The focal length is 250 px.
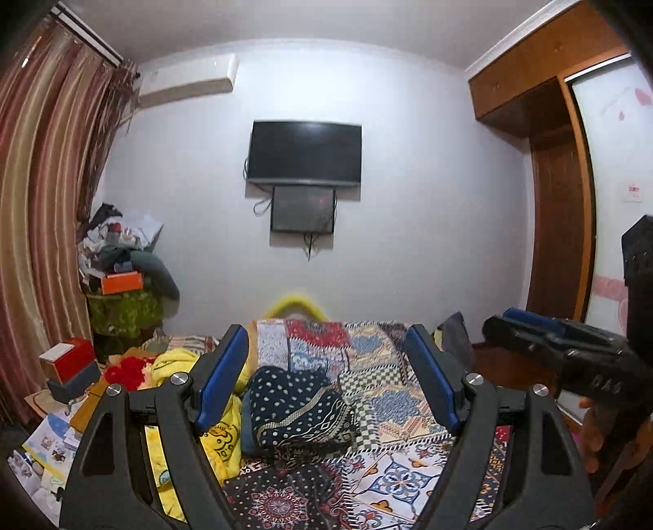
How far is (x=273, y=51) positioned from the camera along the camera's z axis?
1409 mm

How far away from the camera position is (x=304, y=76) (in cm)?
146.7

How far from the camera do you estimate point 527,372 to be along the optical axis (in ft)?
4.535

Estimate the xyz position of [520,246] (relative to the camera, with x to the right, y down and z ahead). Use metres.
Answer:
(1.769, -0.143, 1.799)

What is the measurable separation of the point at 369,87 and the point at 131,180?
1959 millimetres

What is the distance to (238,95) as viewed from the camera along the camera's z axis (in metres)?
1.442

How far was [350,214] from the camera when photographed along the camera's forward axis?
1.620 meters

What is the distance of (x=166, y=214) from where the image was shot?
1.495 m

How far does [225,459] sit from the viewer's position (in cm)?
36.1

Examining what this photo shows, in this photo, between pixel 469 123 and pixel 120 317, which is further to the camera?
pixel 469 123

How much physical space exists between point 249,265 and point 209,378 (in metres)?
1.595

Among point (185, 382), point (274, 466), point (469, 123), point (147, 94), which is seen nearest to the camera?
point (185, 382)

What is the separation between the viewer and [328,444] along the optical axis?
0.394 metres

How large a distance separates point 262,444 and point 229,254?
1.391 m

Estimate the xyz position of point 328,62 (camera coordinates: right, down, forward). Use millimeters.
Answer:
(12, -1527, 1466)

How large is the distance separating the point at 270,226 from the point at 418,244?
101.9 centimetres

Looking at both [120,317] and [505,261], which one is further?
[505,261]

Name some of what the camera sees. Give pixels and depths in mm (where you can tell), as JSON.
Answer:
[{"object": "wardrobe", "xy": [563, 204]}, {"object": "patterned band", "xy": [298, 411]}, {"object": "yellow cartoon-print blanket", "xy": [212, 431]}, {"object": "patchwork bedspread", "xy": [367, 355], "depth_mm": 803}]
